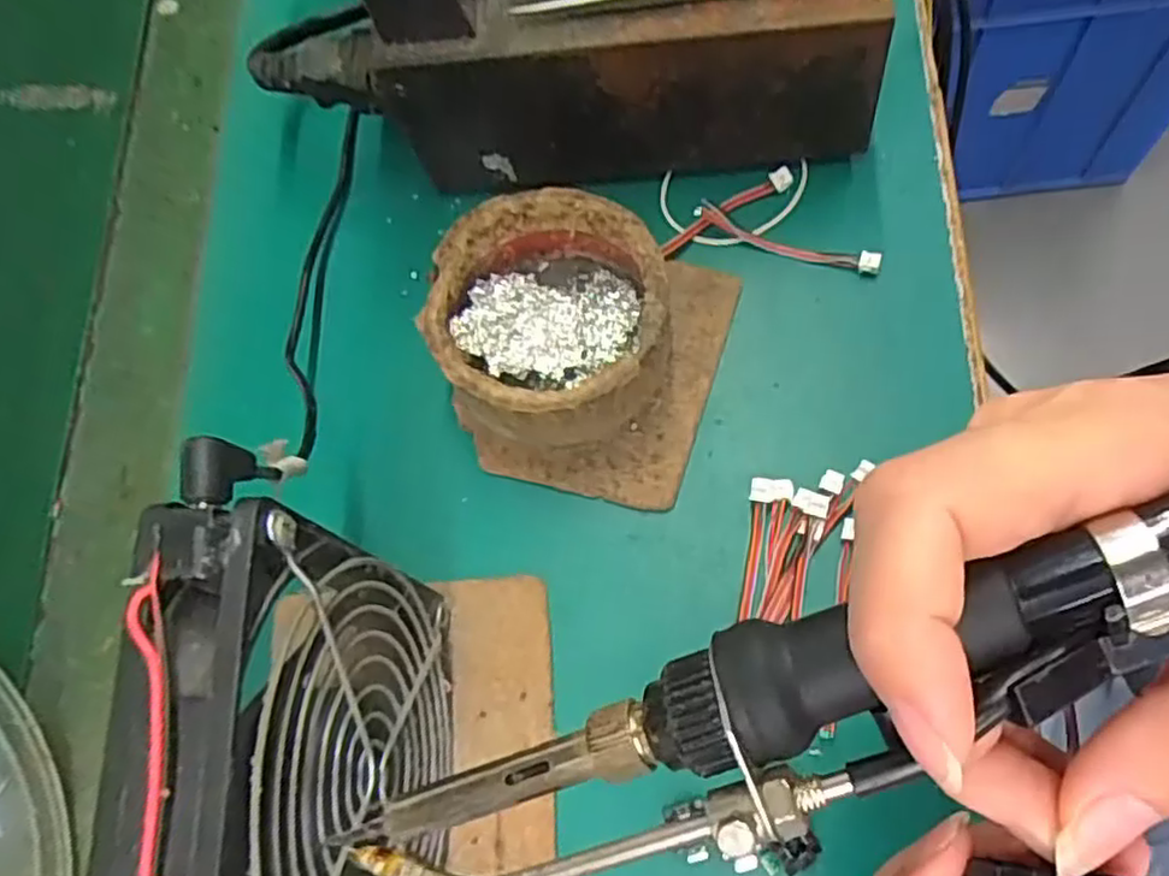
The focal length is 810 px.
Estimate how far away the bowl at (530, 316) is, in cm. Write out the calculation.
Opposite edges: (544, 188), (544, 443)
Actual size ≈ 9.3 cm
Size in pixels = 443 − 188 = 255 px
Depth = focal length × actual size / size in pixels = 810 × 9.3 / 255 = 29.5 cm
